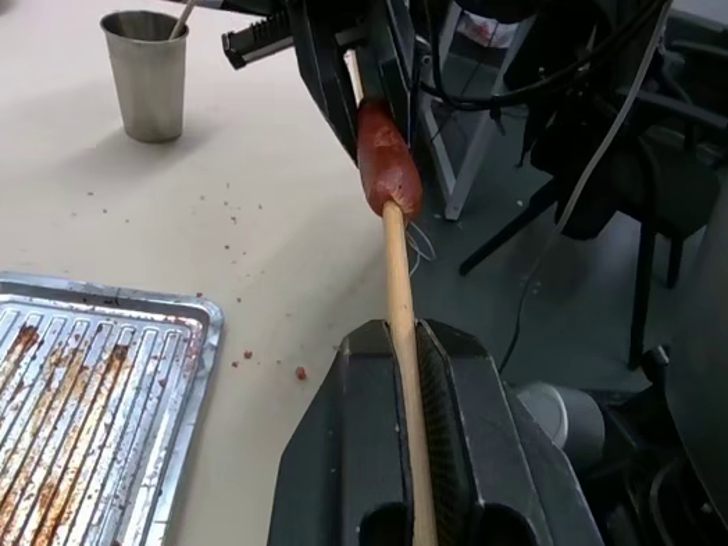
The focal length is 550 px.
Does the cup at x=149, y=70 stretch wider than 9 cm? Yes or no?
no
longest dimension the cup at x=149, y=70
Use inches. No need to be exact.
4 in
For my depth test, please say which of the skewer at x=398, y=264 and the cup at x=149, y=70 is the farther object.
the cup
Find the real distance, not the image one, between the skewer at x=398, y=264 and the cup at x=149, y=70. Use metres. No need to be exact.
0.37 m
